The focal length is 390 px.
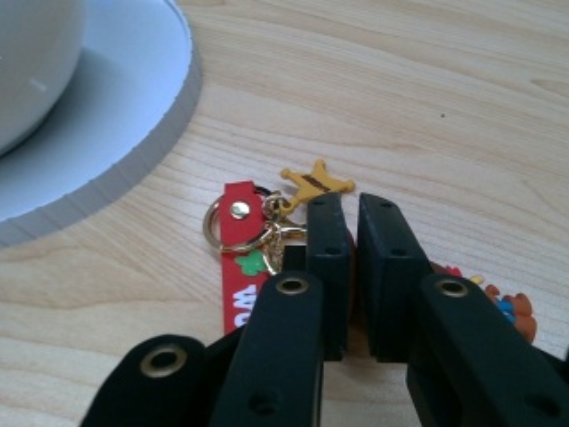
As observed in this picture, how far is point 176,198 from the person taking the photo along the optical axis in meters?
0.162

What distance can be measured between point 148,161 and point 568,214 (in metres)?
0.171

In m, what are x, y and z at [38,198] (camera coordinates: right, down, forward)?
(-0.091, -0.006, 0.151)

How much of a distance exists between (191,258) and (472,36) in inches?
7.12

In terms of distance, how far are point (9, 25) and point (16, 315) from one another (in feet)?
0.311

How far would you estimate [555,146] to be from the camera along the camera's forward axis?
0.158 metres

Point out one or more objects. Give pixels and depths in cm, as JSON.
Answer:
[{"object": "red strap", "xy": [237, 267], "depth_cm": 13.9}, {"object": "yellow star charm", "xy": [317, 182], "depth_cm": 15.2}]

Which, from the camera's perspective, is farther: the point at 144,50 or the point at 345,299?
the point at 144,50

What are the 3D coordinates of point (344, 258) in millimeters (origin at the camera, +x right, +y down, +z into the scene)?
(12, 9, 79)

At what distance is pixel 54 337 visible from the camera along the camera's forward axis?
138 mm

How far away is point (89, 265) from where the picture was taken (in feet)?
0.493

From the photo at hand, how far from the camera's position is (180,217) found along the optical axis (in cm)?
15.7

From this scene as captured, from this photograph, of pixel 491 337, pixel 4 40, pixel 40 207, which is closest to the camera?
pixel 491 337

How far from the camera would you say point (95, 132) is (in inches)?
6.50

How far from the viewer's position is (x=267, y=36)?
0.208 metres

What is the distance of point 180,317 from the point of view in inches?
5.41

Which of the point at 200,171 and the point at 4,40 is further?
the point at 200,171

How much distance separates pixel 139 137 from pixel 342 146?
0.274ft
